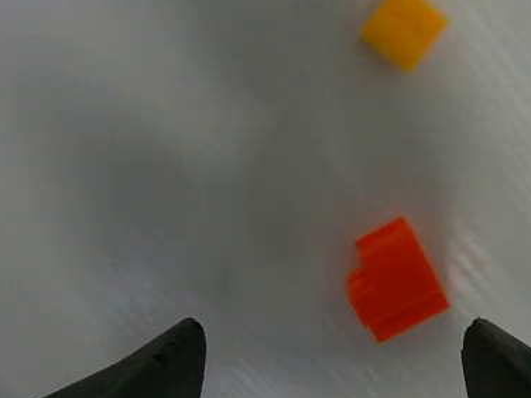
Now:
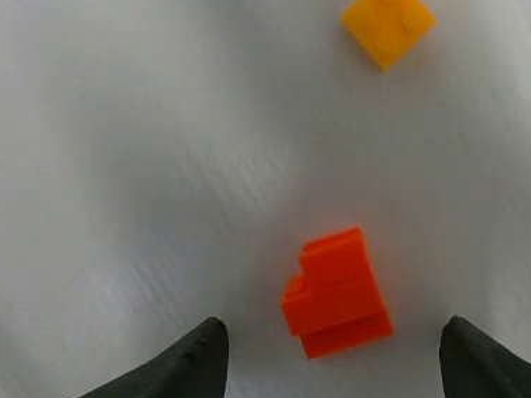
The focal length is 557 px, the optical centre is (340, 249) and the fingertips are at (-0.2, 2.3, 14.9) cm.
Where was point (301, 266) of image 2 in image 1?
[361, 263]
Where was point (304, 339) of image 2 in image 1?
[374, 327]
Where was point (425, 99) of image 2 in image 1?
[445, 92]
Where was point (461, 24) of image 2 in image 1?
[469, 20]
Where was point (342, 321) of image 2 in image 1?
[406, 306]
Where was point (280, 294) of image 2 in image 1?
[340, 289]
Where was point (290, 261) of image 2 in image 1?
[345, 258]
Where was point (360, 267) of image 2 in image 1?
[415, 257]
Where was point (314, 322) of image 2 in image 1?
[382, 311]
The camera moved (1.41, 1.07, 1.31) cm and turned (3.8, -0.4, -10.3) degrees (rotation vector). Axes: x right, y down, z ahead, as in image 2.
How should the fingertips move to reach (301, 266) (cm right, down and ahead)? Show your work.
Same point in image 1: (361, 263)
Lens distortion: small
Without the rotation = (361, 263) rotated by (-3.8, 0.4, 10.3) degrees = (359, 304)
Shift in x = 359 - 301 = 58 px
Pixels from centre = 359 - 340 = 19 px
Depth = (focal length · move right - pixels from centre · move ahead) / shift = (557 · 1.41 - 19 · 1.31) / 58 = (785.37 - 24.89) / 58 = 760.48 / 58 = 13.1 cm
Right of the camera = (x - centre x) · depth / focal length = (301 - 340) · 13.1 / 557 = -0.9 cm
Down from the camera = (y - centre y) · depth / focal length = (266 - 249) · 13.1 / 557 = 0.4 cm
From the fingertips = (right, down, depth) - fingertips = (-0.9, 0.4, 13.1) - (-0.2, 2.3, 14.9) = (-0.7, -1.9, -1.8) cm
If I closed now, would that point be between the fingertips? no
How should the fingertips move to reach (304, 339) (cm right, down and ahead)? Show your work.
Same point in image 1: (374, 327)
Lens distortion: small
Without the rotation = (374, 327) rotated by (-3.8, 0.4, 10.3) degrees = (360, 370)
Shift in x = 360 - 304 = 56 px
Pixels from centre = 360 - 340 = 20 px
Depth = (focal length · move right - pixels from centre · move ahead) / shift = (557 · 1.41 - 20 · 1.31) / 56 = (785.37 - 26.2) / 56 = 759.17 / 56 = 13.6 cm
Right of the camera = (x - centre x) · depth / focal length = (304 - 340) · 13.6 / 557 = -0.9 cm
Down from the camera = (y - centre y) · depth / focal length = (339 - 249) · 13.6 / 557 = 2.2 cm
From the fingertips = (right, down, depth) - fingertips = (-0.9, 2.2, 13.6) - (-0.2, 2.3, 14.9) = (-0.7, -0.1, -1.3) cm
If I closed now, would that point be between the fingertips? maybe
